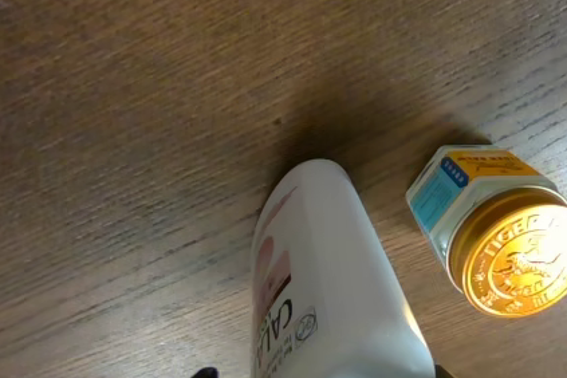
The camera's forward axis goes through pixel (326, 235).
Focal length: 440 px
Express the location of the white squeeze bottle relative to the camera as a 3D vector in centimeters, with the axes being x right, y down, z forward. -> 0.3, 2.3, 7.7
If the camera's axes are x right, y down, z forward, what are the coordinates of the small gold-lidded jar relative to the camera, in centimeters? -> 4.9, 0.1, 11.7
